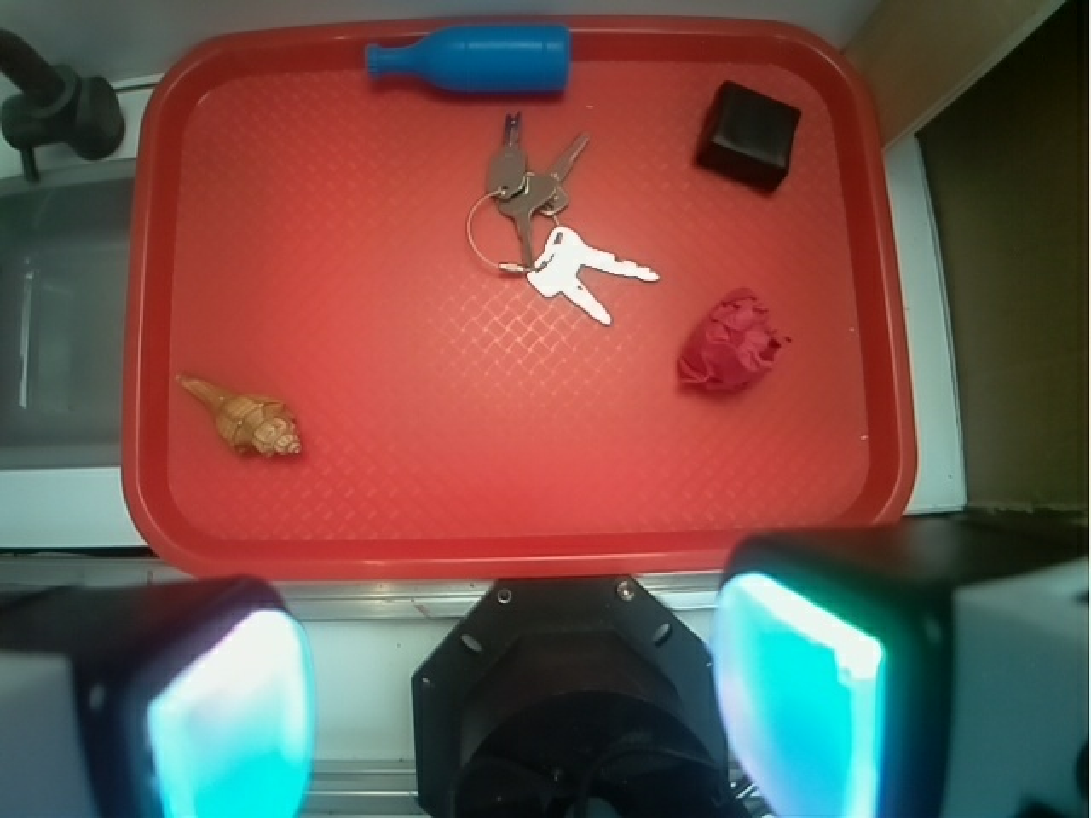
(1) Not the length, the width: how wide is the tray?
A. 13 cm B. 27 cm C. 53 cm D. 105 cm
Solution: B
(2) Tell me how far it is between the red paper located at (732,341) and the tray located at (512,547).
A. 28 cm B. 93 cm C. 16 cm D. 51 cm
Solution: C
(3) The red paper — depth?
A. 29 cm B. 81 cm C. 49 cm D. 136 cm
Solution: A
